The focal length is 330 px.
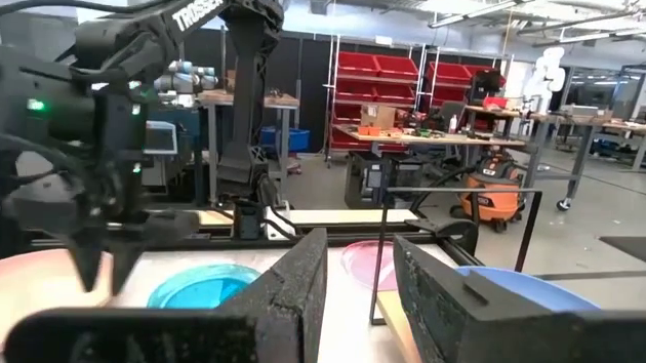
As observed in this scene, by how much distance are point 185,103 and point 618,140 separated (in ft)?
21.193

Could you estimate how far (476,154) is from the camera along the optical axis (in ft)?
10.935

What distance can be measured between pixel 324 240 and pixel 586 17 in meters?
6.164

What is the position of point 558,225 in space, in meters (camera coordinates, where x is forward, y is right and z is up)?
(2.940, 2.116, -0.393)

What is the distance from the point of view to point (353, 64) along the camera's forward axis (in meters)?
3.740

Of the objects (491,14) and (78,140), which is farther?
(491,14)

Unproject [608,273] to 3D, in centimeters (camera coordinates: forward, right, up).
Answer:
(219.4, 192.1, -61.8)

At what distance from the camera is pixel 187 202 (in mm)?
2690

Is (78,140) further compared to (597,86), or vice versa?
(597,86)

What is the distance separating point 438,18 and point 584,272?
12.370 feet

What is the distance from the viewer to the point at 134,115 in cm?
31.1

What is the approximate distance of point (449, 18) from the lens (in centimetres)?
456.6

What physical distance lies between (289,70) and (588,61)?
14.142 ft

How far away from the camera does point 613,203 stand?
3.644 meters

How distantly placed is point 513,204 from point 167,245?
9.470ft

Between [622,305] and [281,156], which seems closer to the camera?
[622,305]

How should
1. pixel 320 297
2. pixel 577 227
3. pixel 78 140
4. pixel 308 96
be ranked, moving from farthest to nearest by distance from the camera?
pixel 308 96
pixel 577 227
pixel 78 140
pixel 320 297

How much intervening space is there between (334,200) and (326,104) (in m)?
1.449

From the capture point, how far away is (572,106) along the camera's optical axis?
10.442ft

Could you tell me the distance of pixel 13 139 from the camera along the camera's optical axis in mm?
236

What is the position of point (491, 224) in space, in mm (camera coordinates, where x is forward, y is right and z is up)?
(2866, 1471, -372)

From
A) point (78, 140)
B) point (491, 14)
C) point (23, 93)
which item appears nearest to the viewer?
point (23, 93)

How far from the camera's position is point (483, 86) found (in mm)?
3781
